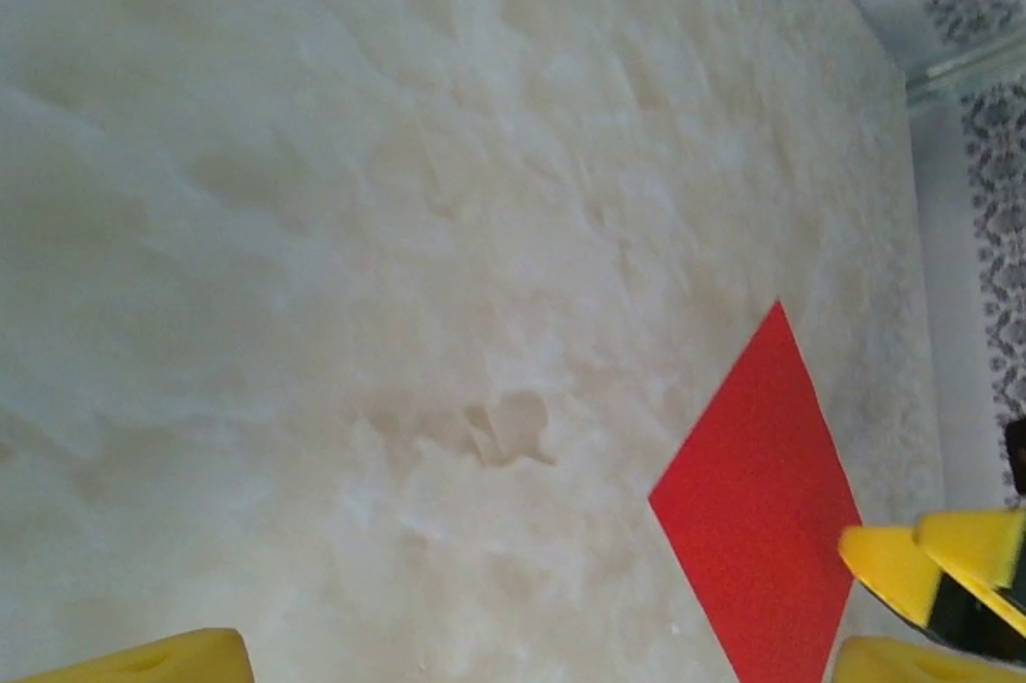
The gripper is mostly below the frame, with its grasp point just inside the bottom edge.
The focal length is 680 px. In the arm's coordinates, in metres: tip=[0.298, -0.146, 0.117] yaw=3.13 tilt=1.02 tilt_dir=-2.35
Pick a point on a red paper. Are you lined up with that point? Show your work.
Red paper: pixel (750, 501)
Spot straight below the gripper: (219, 619)
Offset right in the image ≈ 0.274 m
Offset up in the image ≈ 0.047 m
Image right, in the arm's axes = (cos(yaw), sin(yaw)) = (cos(3.13), sin(3.13)) = (-1.000, 0.012)
Image up, in the arm's axes = (-sin(yaw), cos(yaw)) = (-0.012, -1.000)
Move = offset right × image right + offset up × image up = 0.274 × (-1.000, 0.012) + 0.047 × (-0.012, -1.000) = (-0.275, -0.044) m
Target = tip + move = (0.298, -0.146) + (-0.275, -0.044) = (0.023, -0.190) m
Distance to move = √((-0.275)² + (-0.044)²) = 0.278 m
Lined up (within 0.02 m)? 0.278 ≥ 0.02, so no
